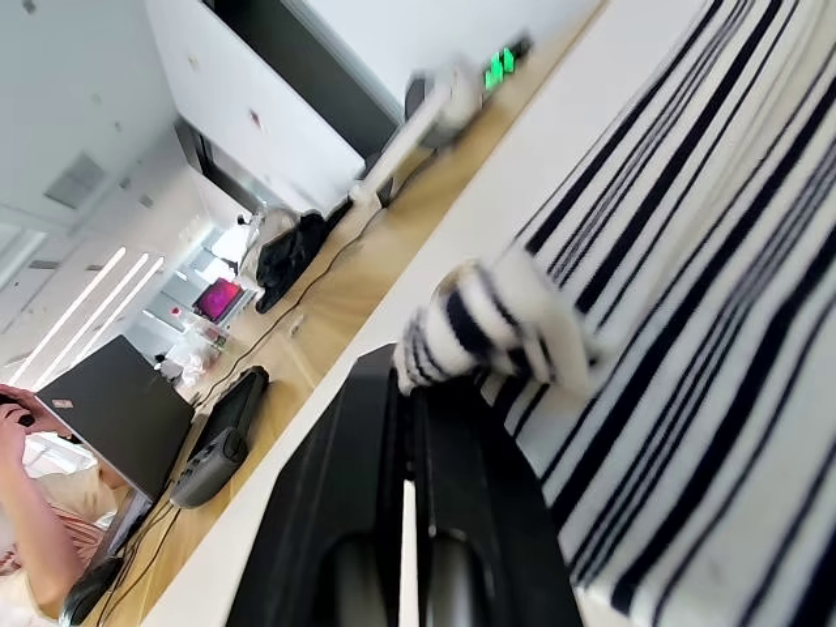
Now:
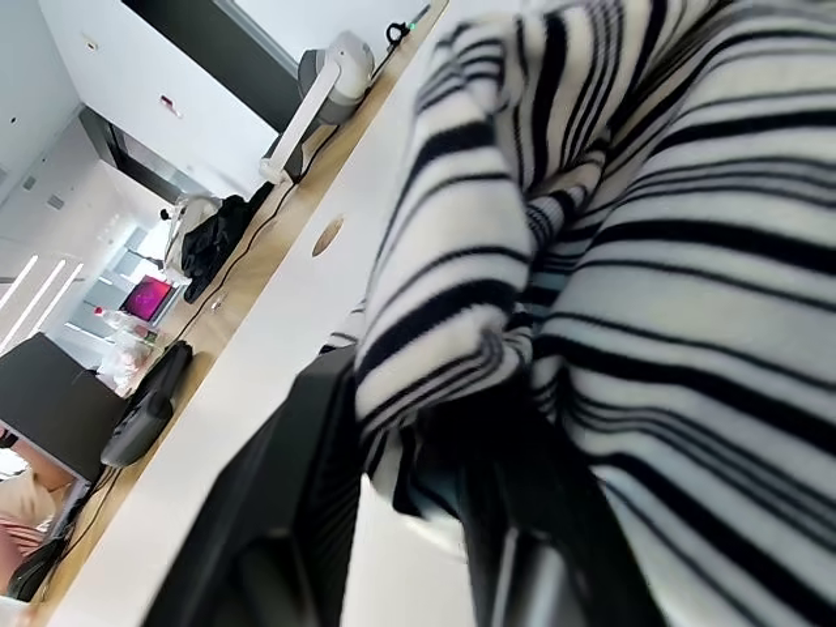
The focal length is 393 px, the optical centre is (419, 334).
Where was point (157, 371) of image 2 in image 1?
[231, 399]
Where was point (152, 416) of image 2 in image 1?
[226, 458]
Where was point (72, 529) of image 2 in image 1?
[131, 555]
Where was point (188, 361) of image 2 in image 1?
[264, 389]
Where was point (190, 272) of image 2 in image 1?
[263, 282]
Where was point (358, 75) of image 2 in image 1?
[469, 100]
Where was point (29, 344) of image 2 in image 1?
[111, 347]
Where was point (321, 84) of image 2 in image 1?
[428, 108]
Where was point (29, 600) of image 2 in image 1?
[81, 621]
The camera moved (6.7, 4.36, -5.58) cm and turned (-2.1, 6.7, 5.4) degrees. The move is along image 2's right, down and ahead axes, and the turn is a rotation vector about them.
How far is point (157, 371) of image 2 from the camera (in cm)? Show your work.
Match in image 1: (231, 399)
Lens distortion: small
Corrected for the turn = (231, 399) rotated by (2.1, -6.7, -5.4) degrees = (179, 409)
Disparity in y = 409 - 371 = 38 px
Pixels from centre = 409 - 334 = 75 px
Depth = (focal length × move down - pixels from centre × move ahead) / disparity = (393 × 4.36 - 75 × (-5.58)) / 38 = (1713.48 - (-418.5)) / 38 = 2131.98 / 38 = 56.1 cm
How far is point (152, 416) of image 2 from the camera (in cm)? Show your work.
Match in image 1: (226, 458)
Lens distortion: small
Corrected for the turn = (226, 458) rotated by (2.1, -6.7, -5.4) degrees = (181, 471)
Disparity in y = 471 - 416 = 55 px
Pixels from centre = 471 - 334 = 137 px
Depth = (focal length × move down - pixels from centre × move ahead) / disparity = (393 × 4.36 - 137 × (-5.58)) / 55 = (1713.48 - (-764.46)) / 55 = 2477.94 / 55 = 45.1 cm
